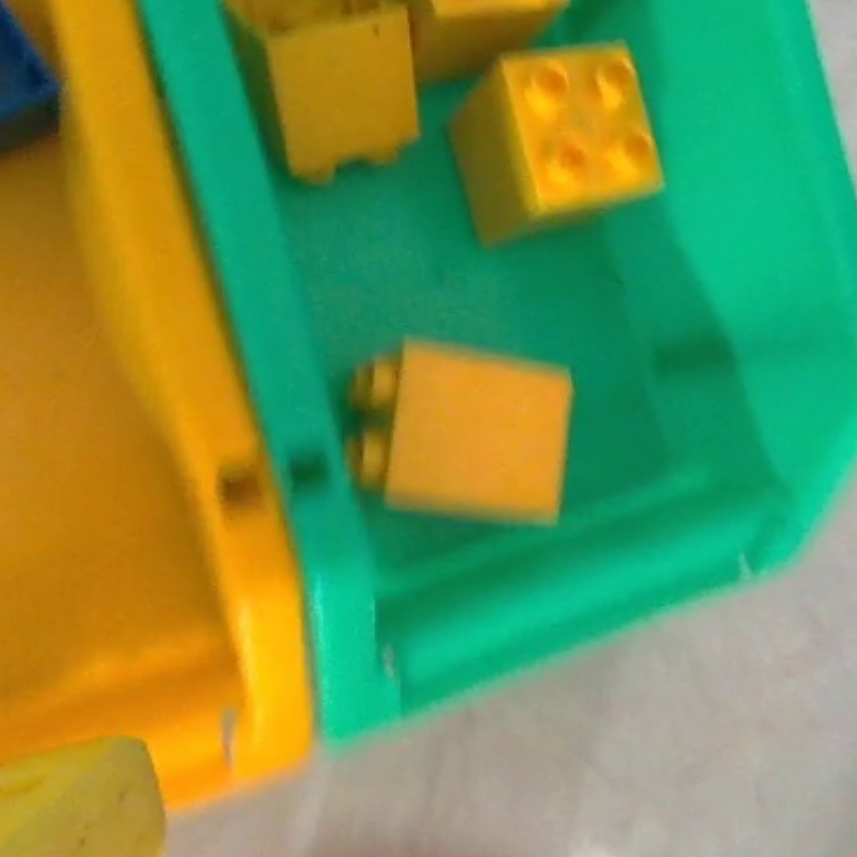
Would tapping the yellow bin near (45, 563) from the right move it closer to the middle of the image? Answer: No
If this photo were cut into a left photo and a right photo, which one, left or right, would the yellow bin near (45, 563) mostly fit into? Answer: Left
